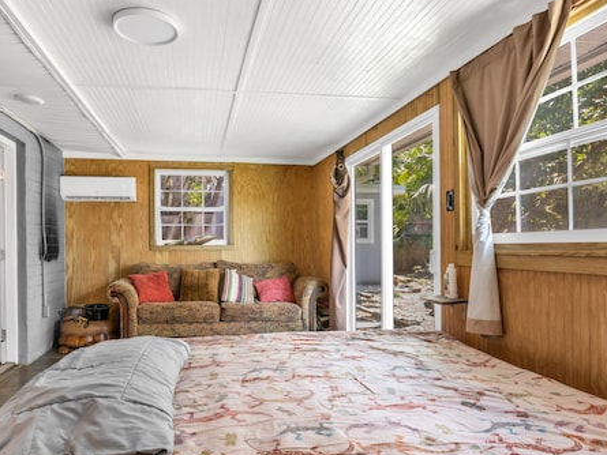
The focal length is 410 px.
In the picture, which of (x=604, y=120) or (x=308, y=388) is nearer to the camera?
(x=308, y=388)

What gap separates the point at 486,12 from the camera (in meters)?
2.31

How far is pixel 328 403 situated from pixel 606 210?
4.85 ft

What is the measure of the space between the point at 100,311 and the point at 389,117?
3.72m

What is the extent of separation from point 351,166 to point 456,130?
198 centimetres

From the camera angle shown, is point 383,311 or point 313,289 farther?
point 313,289

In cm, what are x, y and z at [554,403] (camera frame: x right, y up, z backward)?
(86, -61, -148)

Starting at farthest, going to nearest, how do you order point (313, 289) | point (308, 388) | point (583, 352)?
1. point (313, 289)
2. point (583, 352)
3. point (308, 388)

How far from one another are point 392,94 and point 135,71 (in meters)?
1.99

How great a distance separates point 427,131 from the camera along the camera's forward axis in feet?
13.3

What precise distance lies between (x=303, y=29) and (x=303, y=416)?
6.73 ft

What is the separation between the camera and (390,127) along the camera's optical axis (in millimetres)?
3788

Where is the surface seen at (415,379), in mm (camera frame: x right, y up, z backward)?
(450, -625, -1693)

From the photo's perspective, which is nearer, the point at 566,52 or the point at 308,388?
the point at 308,388

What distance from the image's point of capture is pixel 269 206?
5784mm

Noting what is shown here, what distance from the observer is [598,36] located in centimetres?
204

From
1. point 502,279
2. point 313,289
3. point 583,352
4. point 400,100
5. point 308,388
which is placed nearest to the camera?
point 308,388

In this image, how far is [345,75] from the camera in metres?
3.05

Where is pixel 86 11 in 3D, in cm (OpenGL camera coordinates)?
(-113, 112, -206)

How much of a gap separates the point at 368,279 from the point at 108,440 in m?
4.54

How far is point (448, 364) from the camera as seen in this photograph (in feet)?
6.34

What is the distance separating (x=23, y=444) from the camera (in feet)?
2.82

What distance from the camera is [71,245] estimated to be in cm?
499
